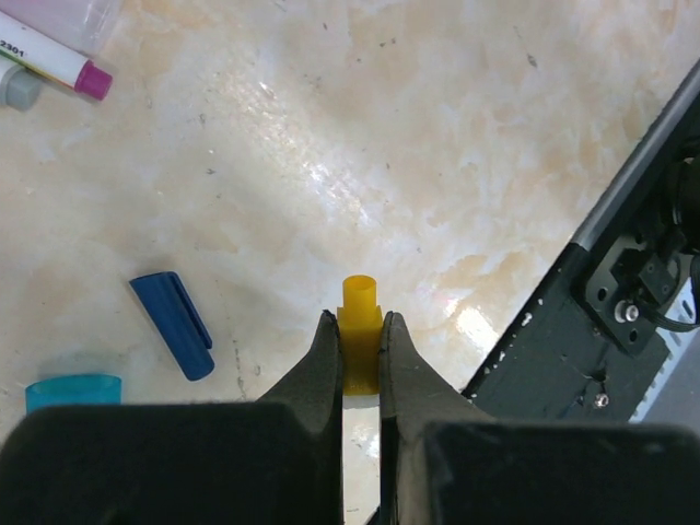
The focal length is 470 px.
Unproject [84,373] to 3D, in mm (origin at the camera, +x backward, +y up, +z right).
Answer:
(-164, -38, -90)

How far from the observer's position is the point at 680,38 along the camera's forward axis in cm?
26.3

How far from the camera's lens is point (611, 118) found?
0.816ft

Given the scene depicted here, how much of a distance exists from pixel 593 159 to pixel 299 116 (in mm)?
164

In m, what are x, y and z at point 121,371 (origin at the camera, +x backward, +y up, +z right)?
(-0.168, -0.038, -0.080)

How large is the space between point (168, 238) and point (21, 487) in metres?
0.145

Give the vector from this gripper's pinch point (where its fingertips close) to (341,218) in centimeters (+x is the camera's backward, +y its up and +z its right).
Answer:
(-4.5, 3.7, -0.9)

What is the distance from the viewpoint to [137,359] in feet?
0.557

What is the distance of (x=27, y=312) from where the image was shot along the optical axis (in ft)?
0.506

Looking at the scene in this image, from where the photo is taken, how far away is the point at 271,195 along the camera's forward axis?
0.181m

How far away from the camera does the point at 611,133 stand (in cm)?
25.0

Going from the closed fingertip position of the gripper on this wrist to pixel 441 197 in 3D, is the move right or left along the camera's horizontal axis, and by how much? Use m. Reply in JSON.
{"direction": "right", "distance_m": 0.036}

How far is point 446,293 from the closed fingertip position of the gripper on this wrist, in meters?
0.082

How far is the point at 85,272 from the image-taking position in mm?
159

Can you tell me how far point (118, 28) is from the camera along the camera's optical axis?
0.502ft

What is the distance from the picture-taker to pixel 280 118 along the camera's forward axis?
0.583ft

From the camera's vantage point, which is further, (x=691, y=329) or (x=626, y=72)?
(x=691, y=329)

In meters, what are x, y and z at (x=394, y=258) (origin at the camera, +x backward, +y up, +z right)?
(-0.206, 0.002, 0.019)

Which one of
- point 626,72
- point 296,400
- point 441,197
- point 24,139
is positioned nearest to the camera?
point 296,400

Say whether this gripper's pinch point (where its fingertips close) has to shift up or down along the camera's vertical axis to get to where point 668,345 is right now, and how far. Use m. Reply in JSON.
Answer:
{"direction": "down", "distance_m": 0.033}

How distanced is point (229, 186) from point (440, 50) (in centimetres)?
10.7

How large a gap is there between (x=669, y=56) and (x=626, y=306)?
0.146m

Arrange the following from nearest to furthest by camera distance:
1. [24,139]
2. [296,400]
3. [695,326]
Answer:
1. [296,400]
2. [24,139]
3. [695,326]

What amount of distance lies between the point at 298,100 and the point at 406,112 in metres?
0.047

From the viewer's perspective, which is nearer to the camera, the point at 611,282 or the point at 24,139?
the point at 24,139

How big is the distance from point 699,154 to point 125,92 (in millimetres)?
283

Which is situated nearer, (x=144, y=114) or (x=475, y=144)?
(x=144, y=114)
